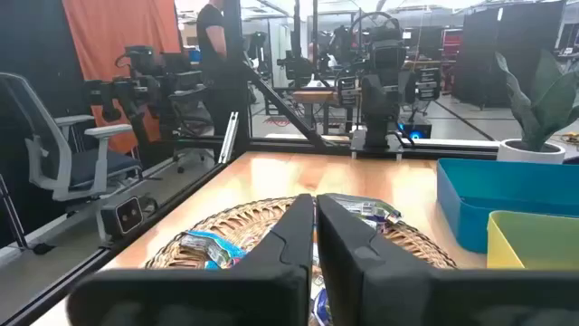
Where along the depth axis is the surface at column 261, row 146, counting from the camera?
=> 2.7 feet
quick q: the surface at column 428, row 156 under 1 foot from the cam?
=> No
Which sits closer to the camera, the surface at column 108, row 19 or the surface at column 24, row 110, in this frame?
=> The surface at column 24, row 110
What's the distance from my viewpoint to the surface at column 527, row 42?
=> 14.2 feet
Tell me the distance from the camera to the surface at column 100, row 163.
=> 5.7 feet
Distance of the surface at column 527, row 42 relative to the surface at column 24, row 110?
=> 19.6 feet
